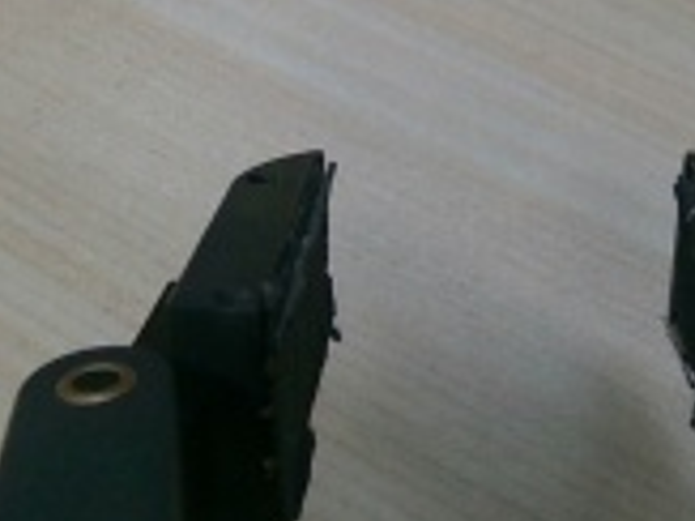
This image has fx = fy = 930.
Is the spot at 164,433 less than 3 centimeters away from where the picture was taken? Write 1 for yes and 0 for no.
0
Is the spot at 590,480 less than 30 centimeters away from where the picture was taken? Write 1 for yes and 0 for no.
1
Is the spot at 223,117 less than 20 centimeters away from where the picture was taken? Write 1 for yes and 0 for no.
1
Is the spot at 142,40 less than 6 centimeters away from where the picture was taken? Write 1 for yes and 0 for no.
0
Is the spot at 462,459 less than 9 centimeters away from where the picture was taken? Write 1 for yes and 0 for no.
0
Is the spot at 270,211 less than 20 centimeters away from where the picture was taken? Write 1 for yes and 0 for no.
1
